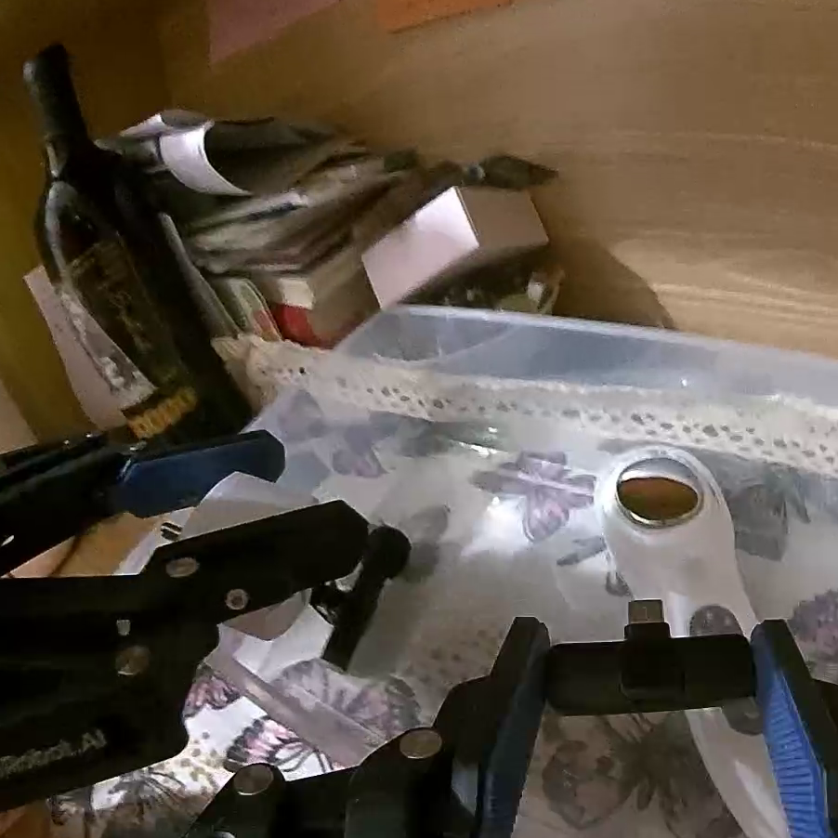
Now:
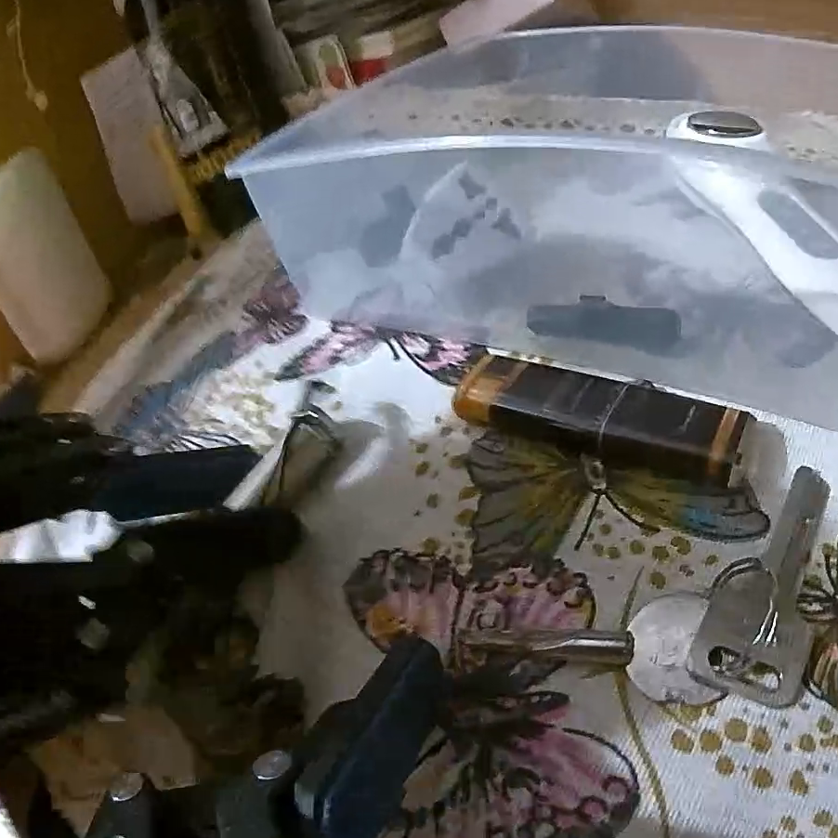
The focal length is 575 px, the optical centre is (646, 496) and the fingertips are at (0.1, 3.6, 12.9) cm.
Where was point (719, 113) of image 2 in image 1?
[656, 463]
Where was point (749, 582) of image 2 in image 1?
out of view
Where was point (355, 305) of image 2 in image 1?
[286, 681]
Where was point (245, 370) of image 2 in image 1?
[195, 740]
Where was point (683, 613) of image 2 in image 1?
out of view
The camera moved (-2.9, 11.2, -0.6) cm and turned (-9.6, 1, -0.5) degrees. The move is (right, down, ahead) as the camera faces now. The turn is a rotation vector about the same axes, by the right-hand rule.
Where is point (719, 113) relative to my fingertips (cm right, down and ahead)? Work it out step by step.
In image 1: (656, 463)
Lens distortion: too large to triangulate
Estimated depth ≈ 19.3 cm
Right of the camera ≈ 2.9 cm
Down from the camera ≈ -15.5 cm
Offset = (right, down, depth) − fingertips = (2.9, -15.5, 19.3) − (0.1, 3.6, 12.9) = (2.8, -19.1, 6.4) cm
Would closing now pinch that exact spot? no
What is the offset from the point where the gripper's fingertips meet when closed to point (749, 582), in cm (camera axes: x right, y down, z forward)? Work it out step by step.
In image 1: out of view, so can't triangulate
Estimated depth ≈ 12.6 cm
Right of the camera = (x − centre x) × depth ÷ focal length = (749 − 646) × 12.6 ÷ 575 = 2.3 cm
Down from the camera = (y − centre y) × depth ÷ focal length = (582 − 496) × 12.6 ÷ 575 = 1.9 cm
Offset = (right, down, depth) − fingertips = (2.3, 1.9, 12.6) − (0.1, 3.6, 12.9) = (2.2, -1.7, -0.3) cm
Would closing now pinch that exact spot? maybe
